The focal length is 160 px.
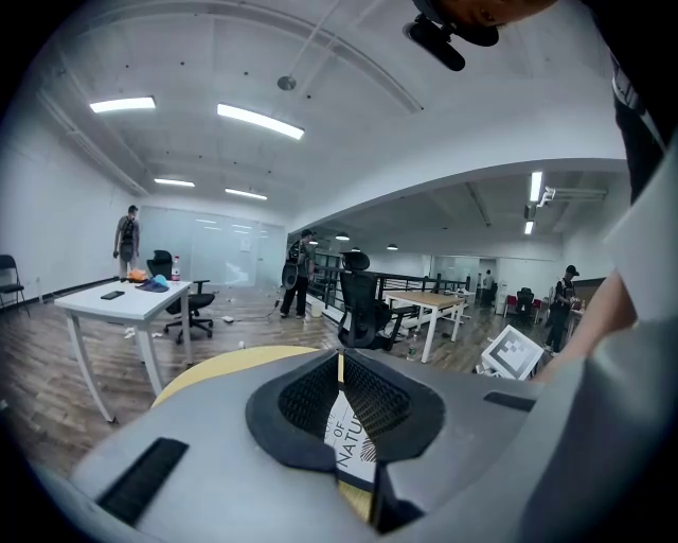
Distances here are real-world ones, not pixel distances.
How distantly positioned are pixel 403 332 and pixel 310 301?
2.681m

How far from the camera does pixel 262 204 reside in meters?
5.382

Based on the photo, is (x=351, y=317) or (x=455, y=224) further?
(x=455, y=224)

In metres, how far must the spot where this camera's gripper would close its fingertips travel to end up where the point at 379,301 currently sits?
1.628

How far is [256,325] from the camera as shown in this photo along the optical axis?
233.1 cm

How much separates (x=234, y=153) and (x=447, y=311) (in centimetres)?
711.5

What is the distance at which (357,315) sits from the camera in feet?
4.447

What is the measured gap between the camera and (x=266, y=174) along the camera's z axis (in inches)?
173.68

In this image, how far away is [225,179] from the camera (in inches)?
176.67

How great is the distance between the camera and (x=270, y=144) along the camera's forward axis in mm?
3045

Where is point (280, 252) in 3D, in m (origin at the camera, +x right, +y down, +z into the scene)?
(-2.266, -0.706, 5.888)

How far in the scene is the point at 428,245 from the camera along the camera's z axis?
5788 millimetres

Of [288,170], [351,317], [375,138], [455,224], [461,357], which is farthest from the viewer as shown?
[455,224]

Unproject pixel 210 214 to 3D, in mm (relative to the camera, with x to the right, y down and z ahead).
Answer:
(-4387, -1927, 4407)

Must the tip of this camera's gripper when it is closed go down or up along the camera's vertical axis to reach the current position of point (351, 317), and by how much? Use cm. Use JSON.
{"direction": "down", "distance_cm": 35.1}

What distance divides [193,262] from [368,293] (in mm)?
5805

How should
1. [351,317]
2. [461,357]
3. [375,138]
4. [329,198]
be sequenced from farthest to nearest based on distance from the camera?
[329,198], [375,138], [461,357], [351,317]

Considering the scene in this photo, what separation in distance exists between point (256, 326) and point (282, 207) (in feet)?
16.193

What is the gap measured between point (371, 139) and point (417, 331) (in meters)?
3.653

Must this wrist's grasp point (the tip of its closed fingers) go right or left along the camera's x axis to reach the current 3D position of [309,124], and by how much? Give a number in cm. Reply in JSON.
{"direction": "left", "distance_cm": 58.2}

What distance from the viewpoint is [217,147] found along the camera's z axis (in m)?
2.900

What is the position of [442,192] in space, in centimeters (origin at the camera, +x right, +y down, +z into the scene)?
(282.4, -217.0, 369.5)

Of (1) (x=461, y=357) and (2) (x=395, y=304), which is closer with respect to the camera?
(1) (x=461, y=357)

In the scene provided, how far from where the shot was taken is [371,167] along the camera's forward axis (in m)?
2.411

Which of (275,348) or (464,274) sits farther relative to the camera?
(464,274)

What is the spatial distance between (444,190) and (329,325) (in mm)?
4396

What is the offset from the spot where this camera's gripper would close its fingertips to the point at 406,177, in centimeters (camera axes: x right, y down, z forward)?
(88.3, -130.6, 175.8)
